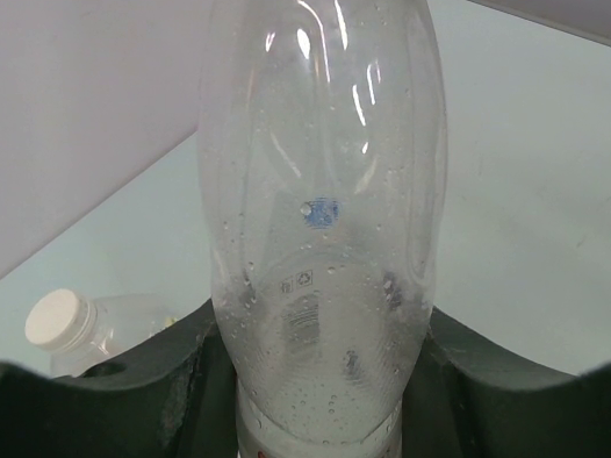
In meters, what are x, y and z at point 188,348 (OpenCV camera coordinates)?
(-0.022, 0.023, 0.087)

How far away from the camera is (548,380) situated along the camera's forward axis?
0.058 m

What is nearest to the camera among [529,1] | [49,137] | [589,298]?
[589,298]

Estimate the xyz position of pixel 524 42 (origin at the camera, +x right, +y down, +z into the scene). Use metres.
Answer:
(0.305, -0.260, 0.613)

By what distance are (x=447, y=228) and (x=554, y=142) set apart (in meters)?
0.165

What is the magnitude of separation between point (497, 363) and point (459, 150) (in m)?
0.512

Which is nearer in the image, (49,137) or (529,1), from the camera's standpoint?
(49,137)

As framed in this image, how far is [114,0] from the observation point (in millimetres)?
575

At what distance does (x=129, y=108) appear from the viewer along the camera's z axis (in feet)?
2.166

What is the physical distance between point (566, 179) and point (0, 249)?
2.466 ft

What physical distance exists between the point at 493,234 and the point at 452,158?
11.7cm

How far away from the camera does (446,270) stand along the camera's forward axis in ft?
1.533

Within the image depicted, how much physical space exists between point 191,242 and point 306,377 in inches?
21.26

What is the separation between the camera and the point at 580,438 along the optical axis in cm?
4.0

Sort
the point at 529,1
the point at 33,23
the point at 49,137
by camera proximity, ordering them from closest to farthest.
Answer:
the point at 33,23
the point at 49,137
the point at 529,1

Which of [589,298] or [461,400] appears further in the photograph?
[589,298]

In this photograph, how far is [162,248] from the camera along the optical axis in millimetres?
620

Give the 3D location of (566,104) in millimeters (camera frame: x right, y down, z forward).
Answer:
(317, -152, 533)

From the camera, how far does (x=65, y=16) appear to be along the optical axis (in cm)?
55.6

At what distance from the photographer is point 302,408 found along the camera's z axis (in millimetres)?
89

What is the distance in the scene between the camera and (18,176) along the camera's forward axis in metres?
0.627

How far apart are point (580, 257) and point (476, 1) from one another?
48.2cm

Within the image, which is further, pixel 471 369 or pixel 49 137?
pixel 49 137
